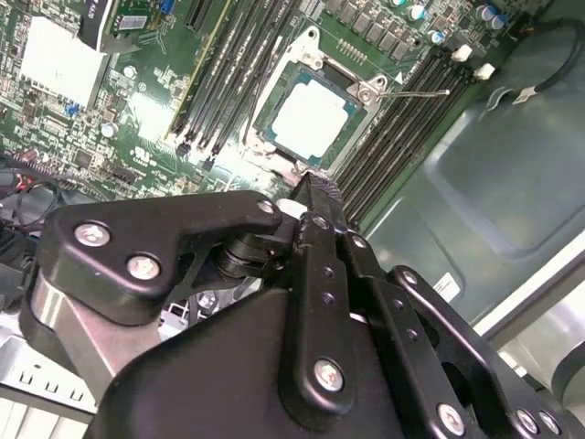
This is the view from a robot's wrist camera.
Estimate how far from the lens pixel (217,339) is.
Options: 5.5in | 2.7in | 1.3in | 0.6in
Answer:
2.7in
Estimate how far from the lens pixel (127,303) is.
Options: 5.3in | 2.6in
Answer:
2.6in
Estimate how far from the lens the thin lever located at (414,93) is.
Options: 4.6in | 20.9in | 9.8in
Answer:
9.8in
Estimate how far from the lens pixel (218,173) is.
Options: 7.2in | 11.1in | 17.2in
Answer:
11.1in
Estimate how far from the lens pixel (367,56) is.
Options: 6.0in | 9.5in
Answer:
9.5in
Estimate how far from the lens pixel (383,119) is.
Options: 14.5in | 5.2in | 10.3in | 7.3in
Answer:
10.3in
